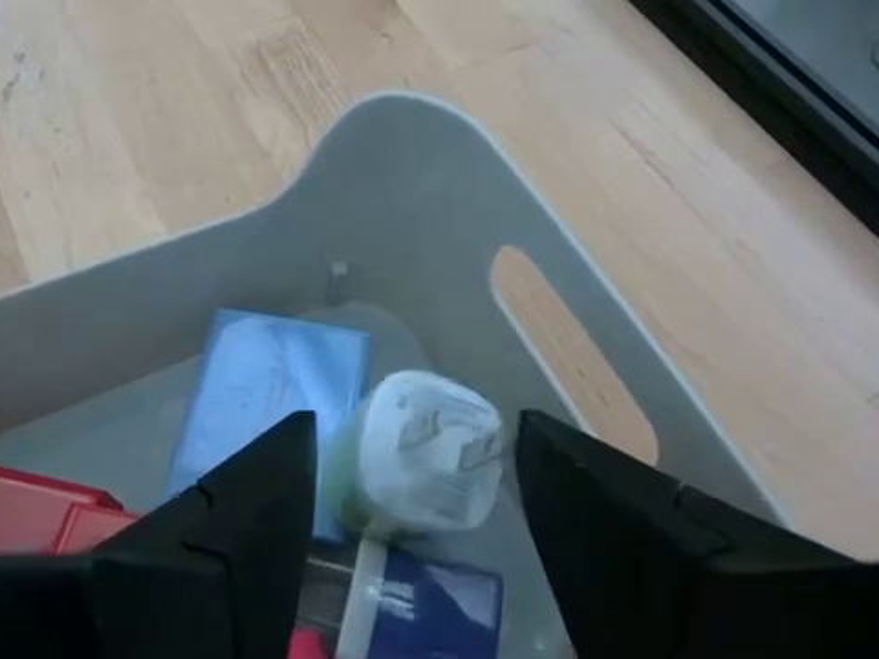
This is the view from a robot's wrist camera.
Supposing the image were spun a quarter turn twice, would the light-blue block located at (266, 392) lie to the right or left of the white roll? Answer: right
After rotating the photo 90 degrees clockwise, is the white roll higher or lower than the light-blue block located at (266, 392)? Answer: lower
